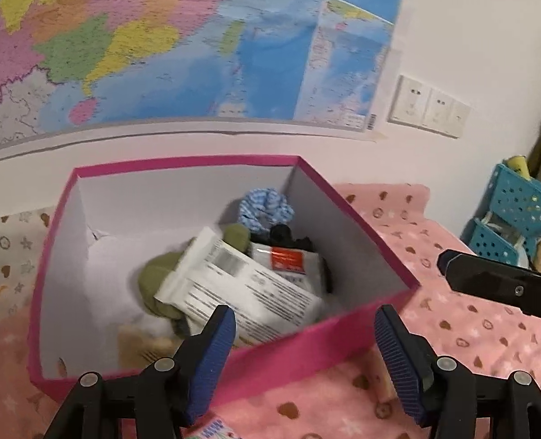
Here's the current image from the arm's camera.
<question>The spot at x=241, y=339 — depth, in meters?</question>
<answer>0.208 m</answer>
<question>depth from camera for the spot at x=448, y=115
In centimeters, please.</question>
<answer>47.2 cm</answer>
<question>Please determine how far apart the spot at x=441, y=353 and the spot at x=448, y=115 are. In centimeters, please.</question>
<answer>47.5 cm</answer>
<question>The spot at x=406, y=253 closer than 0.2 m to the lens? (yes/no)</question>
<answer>no</answer>
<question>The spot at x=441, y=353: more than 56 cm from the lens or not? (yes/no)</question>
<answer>no</answer>
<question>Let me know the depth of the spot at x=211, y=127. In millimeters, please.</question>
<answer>338 mm</answer>
